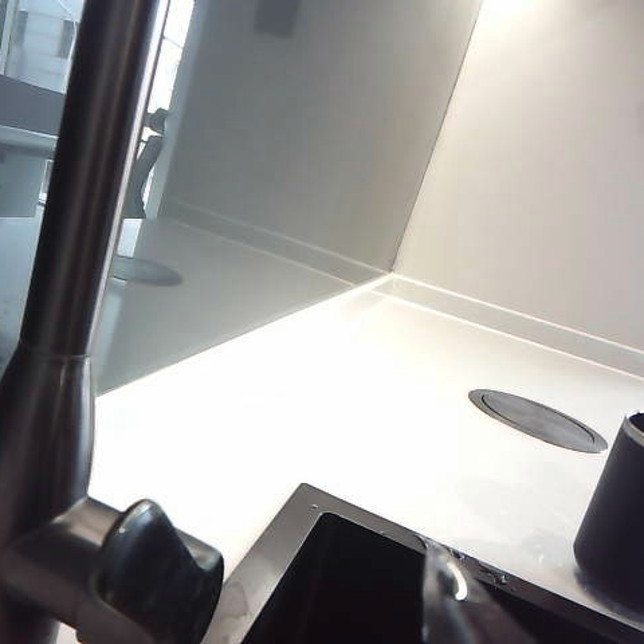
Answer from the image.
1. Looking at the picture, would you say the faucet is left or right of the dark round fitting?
left
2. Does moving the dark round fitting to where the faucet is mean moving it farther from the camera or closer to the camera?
closer
